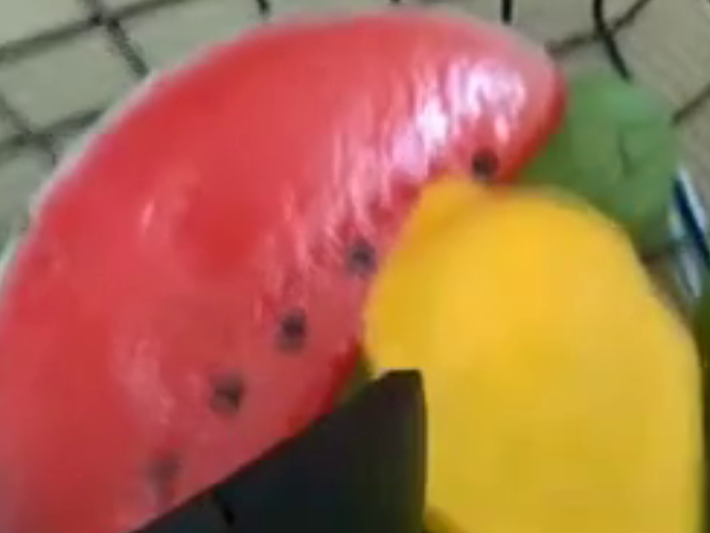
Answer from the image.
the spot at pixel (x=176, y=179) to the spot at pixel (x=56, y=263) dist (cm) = 2.6
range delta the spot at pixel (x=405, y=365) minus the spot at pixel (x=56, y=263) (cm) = -4.2
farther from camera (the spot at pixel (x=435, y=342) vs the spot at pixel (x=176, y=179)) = spot at pixel (x=176, y=179)
